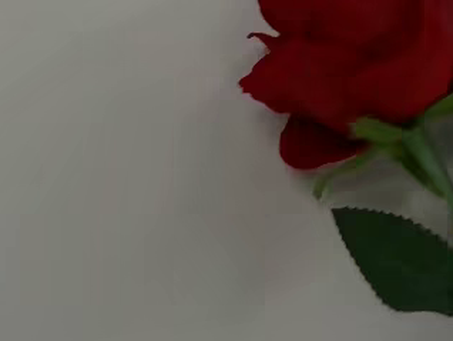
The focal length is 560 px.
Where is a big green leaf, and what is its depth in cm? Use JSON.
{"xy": [406, 267], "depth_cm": 19.9}
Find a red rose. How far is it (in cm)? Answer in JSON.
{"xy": [348, 29], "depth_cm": 15.9}
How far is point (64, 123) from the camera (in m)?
0.201
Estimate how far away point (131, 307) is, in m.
0.188
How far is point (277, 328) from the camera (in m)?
0.193
